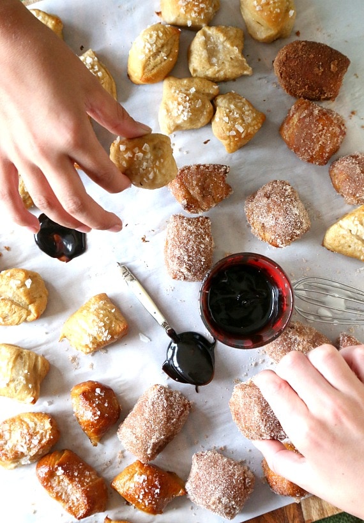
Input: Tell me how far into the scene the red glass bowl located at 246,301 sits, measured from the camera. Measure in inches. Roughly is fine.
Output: ~18 in
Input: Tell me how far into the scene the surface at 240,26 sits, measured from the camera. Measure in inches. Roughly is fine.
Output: ~19 in
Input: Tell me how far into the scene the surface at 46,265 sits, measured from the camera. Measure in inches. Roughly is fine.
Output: ~20 in
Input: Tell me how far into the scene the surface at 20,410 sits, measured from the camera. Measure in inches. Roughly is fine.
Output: ~20 in
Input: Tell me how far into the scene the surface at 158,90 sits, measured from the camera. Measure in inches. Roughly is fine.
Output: ~19 in
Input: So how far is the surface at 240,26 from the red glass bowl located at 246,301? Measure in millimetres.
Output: ~210 mm
